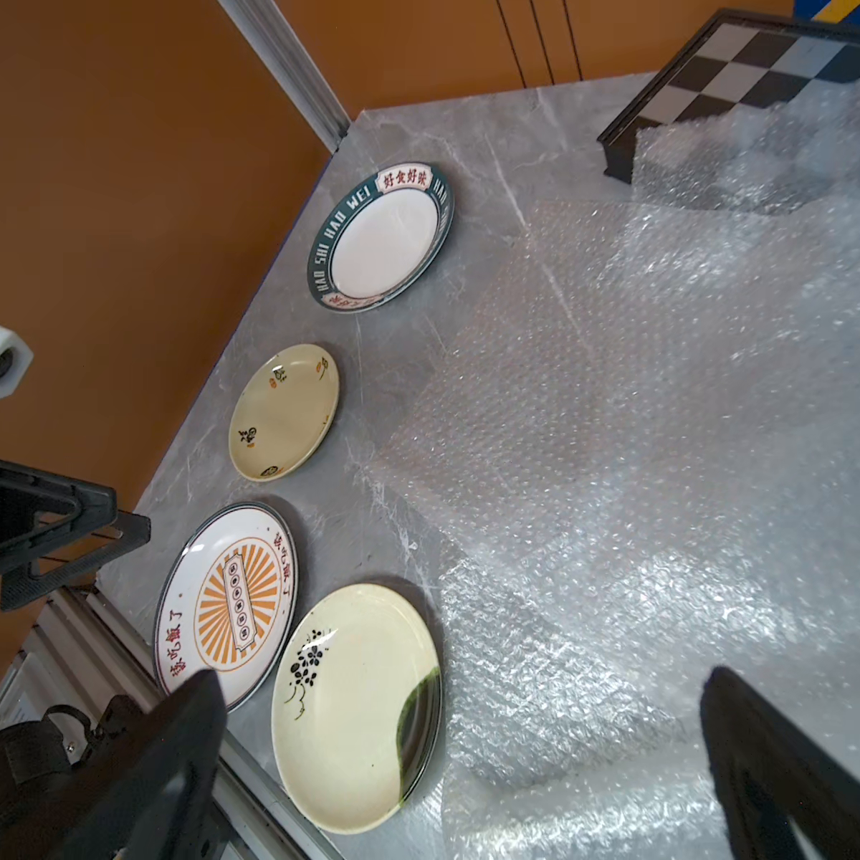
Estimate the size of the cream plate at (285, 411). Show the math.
Real size: about 15.4 cm
Opposite edges: (247, 478), (321, 347)
Size in the image = sqrt((321 - 247)^2 + (478 - 347)^2) = 150 px
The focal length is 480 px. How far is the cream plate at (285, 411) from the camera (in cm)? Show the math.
Depth = focal length * real size / size in the image = 480 * 15.4 / 150 = 49.3 cm
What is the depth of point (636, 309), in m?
0.399
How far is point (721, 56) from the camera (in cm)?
41.9
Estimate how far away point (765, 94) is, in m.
0.384
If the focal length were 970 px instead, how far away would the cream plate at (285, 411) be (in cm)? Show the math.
Depth = focal length * real size / size in the image = 970 * 15.4 / 150 = 99.6 cm
